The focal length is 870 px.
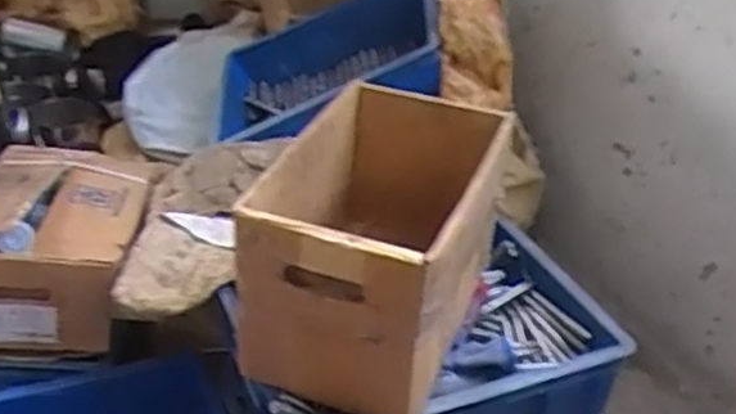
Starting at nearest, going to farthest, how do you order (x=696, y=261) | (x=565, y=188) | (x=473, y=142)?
(x=473, y=142)
(x=696, y=261)
(x=565, y=188)

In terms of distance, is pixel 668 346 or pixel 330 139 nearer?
pixel 330 139

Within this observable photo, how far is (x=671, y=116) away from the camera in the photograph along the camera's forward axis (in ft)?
4.178

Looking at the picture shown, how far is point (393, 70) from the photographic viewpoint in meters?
1.258

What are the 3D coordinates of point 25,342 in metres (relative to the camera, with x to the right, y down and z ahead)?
(-0.421, 0.166, 1.052)

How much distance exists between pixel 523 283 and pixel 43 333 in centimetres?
59.3

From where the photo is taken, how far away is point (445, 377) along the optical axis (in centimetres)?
90.7

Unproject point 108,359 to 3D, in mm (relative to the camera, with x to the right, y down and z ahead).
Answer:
(-321, 188, 1061)

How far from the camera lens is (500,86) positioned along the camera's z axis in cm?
130.2

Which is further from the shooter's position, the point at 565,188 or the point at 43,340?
the point at 565,188

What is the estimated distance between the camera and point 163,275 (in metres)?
1.013

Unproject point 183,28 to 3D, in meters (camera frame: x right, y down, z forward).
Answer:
(-0.387, -0.372, 1.808)

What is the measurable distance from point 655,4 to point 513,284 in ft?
1.510

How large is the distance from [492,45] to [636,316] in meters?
0.507

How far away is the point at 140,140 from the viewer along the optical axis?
5.190 ft

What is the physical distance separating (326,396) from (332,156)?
242 millimetres

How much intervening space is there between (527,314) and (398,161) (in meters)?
0.245

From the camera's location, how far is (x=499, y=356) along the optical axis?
35.86 inches

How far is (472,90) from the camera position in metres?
1.297

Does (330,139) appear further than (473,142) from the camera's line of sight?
No

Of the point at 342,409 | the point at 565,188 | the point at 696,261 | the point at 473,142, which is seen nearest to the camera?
the point at 342,409

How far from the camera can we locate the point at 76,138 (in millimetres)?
1605

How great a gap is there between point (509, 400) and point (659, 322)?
0.546 m
